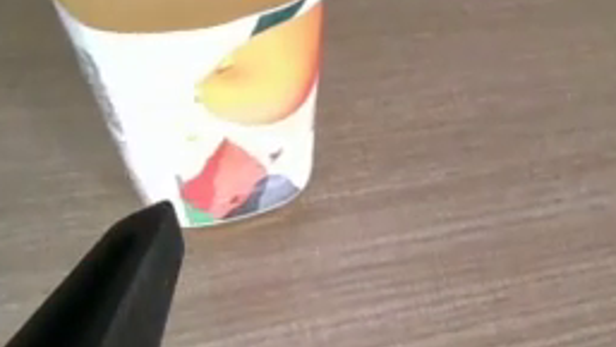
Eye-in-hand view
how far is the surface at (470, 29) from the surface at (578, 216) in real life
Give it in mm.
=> Around 91 millimeters.
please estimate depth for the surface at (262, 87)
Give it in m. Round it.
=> It's roughly 0.20 meters from the lens.
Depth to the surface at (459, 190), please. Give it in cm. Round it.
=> The depth is 29 centimeters.
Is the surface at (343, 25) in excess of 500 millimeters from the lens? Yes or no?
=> no
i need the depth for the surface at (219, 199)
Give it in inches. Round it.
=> Close to 10 inches.
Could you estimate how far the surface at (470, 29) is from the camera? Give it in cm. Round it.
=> The surface at (470, 29) sits about 32 centimeters away.
